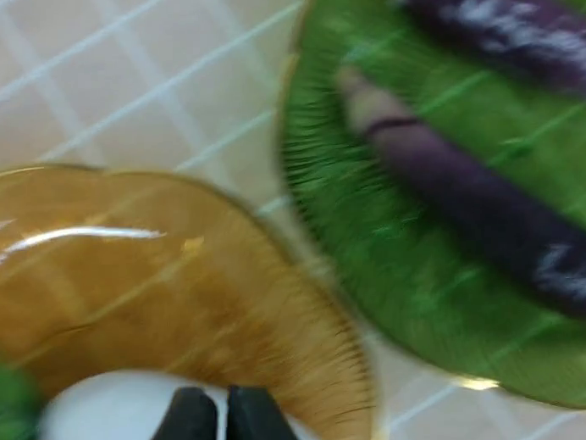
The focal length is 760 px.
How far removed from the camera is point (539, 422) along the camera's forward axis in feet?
1.243

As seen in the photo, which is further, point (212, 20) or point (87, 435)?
point (212, 20)

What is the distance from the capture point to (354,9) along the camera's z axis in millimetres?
373

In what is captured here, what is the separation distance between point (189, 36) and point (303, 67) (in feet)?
0.217

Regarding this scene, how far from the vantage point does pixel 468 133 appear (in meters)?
0.400

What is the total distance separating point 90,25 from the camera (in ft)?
1.253

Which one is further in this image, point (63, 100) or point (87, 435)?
point (63, 100)

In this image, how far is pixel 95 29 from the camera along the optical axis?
38.2 cm

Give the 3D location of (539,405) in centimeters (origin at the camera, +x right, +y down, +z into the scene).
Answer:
(11.7, 8.9, 38.1)

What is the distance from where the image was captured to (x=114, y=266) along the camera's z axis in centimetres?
34.7

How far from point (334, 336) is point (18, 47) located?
0.690 ft

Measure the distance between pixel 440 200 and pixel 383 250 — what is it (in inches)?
1.35

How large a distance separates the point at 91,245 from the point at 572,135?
0.248 metres

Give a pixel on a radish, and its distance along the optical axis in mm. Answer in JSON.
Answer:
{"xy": [106, 436], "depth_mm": 295}

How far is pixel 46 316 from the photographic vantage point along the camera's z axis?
0.345 meters

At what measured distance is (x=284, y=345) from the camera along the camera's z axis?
0.347 meters

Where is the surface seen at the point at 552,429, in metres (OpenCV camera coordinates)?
(0.123, 0.100, 0.379)
